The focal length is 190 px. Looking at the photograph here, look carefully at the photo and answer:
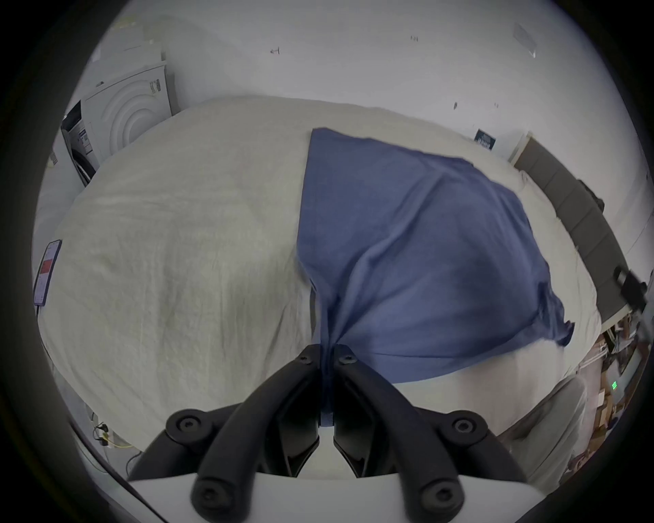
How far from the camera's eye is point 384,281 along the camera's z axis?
7.64 inches

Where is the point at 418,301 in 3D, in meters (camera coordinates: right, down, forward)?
(0.096, 0.041, 0.188)

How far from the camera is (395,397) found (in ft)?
0.191

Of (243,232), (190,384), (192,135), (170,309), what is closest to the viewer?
(190,384)

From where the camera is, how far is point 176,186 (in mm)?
245

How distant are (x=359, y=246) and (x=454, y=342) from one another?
15.4cm

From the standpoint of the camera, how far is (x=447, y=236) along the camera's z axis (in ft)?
0.814

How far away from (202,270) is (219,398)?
0.132m

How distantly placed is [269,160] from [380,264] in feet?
0.849

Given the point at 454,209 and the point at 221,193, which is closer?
the point at 221,193

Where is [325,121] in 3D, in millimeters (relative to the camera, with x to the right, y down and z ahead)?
(-6, -404, 461)

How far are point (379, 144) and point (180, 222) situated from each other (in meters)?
0.429

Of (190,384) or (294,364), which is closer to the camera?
(294,364)

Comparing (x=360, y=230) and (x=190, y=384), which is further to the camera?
(x=360, y=230)

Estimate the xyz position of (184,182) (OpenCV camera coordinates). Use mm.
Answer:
(-243, -135, 251)

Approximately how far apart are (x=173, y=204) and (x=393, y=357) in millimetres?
352

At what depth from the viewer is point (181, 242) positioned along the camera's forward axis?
0.194 m

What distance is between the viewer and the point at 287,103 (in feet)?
1.961

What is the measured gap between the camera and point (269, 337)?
160 mm

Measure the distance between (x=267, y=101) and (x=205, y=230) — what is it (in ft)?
2.522

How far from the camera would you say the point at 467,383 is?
0.496 ft

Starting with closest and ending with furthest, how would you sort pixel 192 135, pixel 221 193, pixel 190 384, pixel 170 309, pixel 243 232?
pixel 190 384 → pixel 170 309 → pixel 243 232 → pixel 221 193 → pixel 192 135

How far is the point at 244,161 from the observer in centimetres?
29.3
